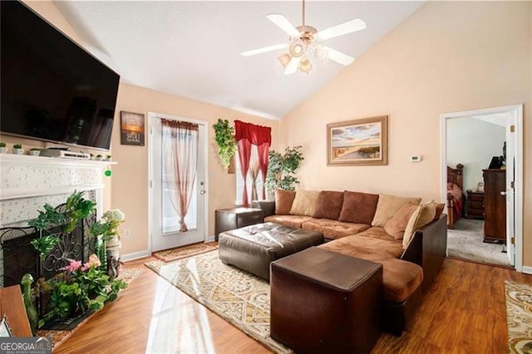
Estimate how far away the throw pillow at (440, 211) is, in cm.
285.4
